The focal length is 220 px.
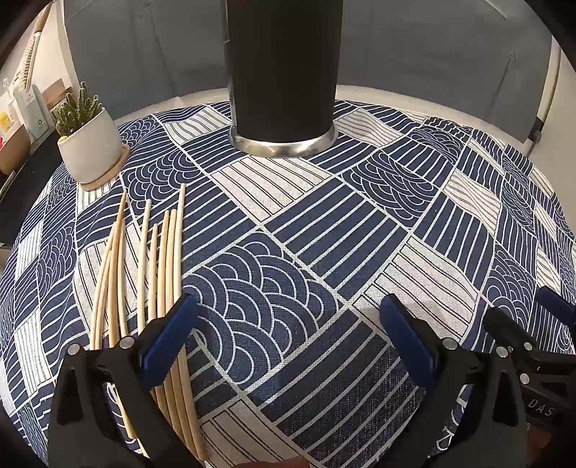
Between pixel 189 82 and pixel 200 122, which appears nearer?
pixel 200 122

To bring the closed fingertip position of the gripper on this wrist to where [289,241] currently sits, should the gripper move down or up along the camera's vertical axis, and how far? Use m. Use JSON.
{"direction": "up", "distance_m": 0.030}

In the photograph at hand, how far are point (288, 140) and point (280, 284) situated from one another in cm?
13.0

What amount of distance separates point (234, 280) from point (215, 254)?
23 millimetres

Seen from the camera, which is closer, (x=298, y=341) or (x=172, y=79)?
(x=298, y=341)

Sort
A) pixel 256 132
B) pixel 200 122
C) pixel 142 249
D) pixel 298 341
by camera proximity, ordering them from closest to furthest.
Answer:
pixel 298 341
pixel 142 249
pixel 256 132
pixel 200 122

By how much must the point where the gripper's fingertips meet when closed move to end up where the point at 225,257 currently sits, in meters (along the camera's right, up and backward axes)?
(-0.038, 0.020, -0.002)

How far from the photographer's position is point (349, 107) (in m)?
0.26

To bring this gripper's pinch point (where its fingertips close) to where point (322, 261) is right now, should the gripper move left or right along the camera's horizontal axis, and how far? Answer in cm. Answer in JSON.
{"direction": "right", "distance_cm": 2.1}

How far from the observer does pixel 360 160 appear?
0.19m

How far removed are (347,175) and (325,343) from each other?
133 millimetres

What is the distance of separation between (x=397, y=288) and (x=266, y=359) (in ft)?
0.28

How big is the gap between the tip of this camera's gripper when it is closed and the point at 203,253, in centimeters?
5.7

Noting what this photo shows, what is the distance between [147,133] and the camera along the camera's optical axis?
23.0 centimetres

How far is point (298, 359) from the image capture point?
0.322 ft

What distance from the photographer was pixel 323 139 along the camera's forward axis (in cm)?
20.0

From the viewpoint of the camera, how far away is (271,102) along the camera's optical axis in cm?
15.8

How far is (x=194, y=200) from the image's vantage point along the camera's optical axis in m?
0.16

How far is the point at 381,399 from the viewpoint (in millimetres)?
82

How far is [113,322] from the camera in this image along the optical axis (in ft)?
0.33

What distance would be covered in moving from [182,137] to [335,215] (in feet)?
0.64

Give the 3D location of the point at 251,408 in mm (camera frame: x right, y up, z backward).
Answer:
(-18, -85, -82)

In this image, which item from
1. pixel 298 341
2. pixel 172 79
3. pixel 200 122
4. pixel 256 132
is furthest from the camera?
pixel 172 79

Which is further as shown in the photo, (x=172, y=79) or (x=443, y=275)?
(x=172, y=79)

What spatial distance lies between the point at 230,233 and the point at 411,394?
14.9cm

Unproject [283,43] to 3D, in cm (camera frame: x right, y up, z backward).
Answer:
(-0.3, 13.7, -11.6)

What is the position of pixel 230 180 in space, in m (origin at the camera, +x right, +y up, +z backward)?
(-0.046, 0.044, -0.174)
